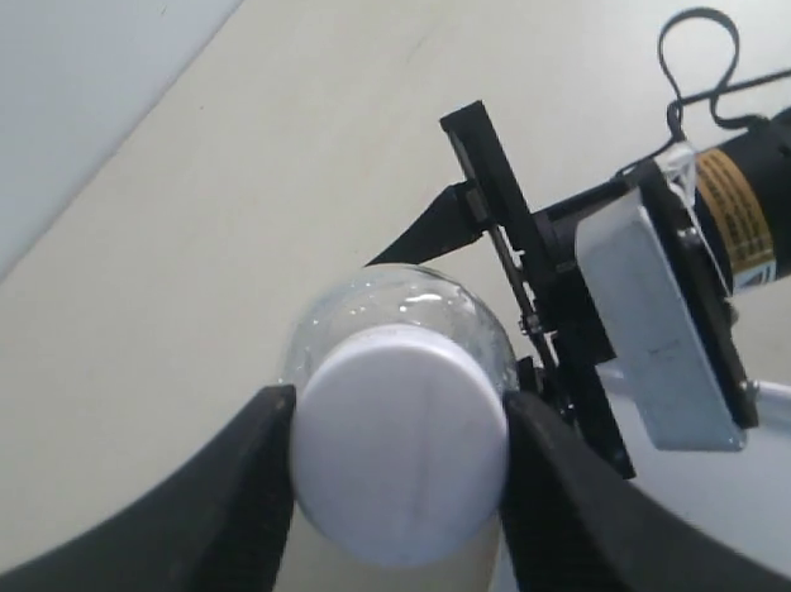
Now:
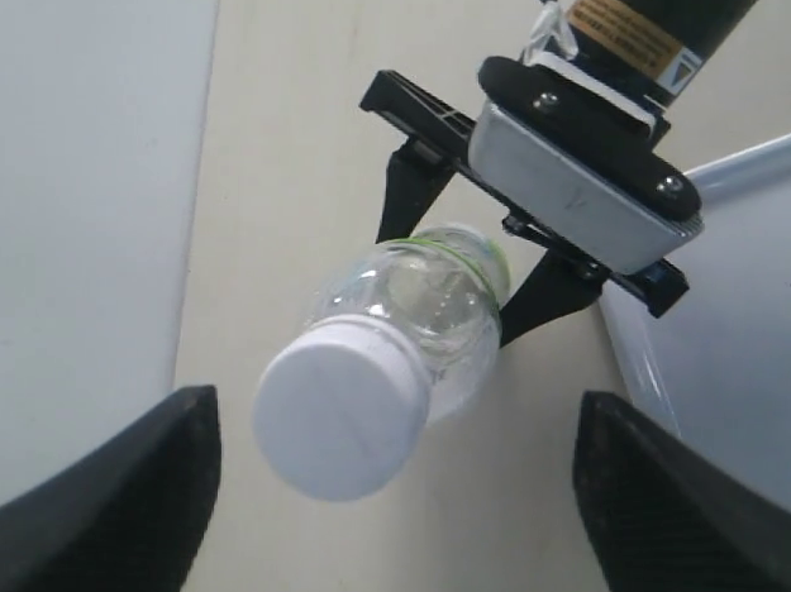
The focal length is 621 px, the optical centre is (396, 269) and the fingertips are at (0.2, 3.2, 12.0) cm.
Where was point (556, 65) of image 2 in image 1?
[687, 205]
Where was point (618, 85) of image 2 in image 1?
[718, 259]
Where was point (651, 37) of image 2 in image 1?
[756, 234]
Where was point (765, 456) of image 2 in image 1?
out of view
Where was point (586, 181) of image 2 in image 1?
[691, 339]
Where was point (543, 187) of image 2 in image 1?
[645, 318]
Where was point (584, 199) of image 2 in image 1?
[674, 354]
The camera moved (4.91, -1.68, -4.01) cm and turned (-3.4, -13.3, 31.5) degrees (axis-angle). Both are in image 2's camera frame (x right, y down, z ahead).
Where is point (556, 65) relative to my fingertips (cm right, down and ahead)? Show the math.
In image 1: (687, 205)
Lens distortion: small
With the camera's turn undone = (687, 205) rotated by (3.4, 13.3, -31.5) degrees = (782, -51)
Disparity in x = 782 - 556 = 226 px
Pixels from centre = 782 - 396 = 386 px
Depth = (focal length * move right - pixels from centre * move ahead) / disparity = (621 * 4.91 - 386 * (-4.01)) / 226 = (3049.11 - (-1547.86)) / 226 = 4596.97 / 226 = 20.3 cm
Right of the camera = (x - centre x) * depth / focal length = (556 - 396) * 20.3 / 621 = 5.2 cm
Down from the camera = (y - centre y) * depth / focal length = (65 - 269) * 20.3 / 621 = -6.7 cm
From the fingertips = (right, down, depth) - fingertips = (5.2, -6.7, 20.3) - (0.2, 3.2, 12.0) = (5.0, -9.9, 8.3) cm
Between the fingers? no
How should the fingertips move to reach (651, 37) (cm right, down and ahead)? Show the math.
In image 1: (756, 234)
Lens distortion: small
With the camera's turn undone = (756, 234) rotated by (3.4, 13.3, -31.5) degrees = (880, -74)
Disparity in x = 880 - 651 = 229 px
Pixels from centre = 880 - 396 = 484 px
Depth = (focal length * move right - pixels from centre * move ahead) / disparity = (621 * 4.91 - 484 * (-4.01)) / 229 = (3049.11 - (-1940.84)) / 229 = 4989.95 / 229 = 21.8 cm
Right of the camera ~ 8.8 cm
Down from the camera ~ -8.1 cm
From the fingertips = (right, down, depth) - fingertips = (8.8, -8.1, 21.8) - (0.2, 3.2, 12.0) = (8.6, -11.3, 9.8) cm
Between the fingers? no
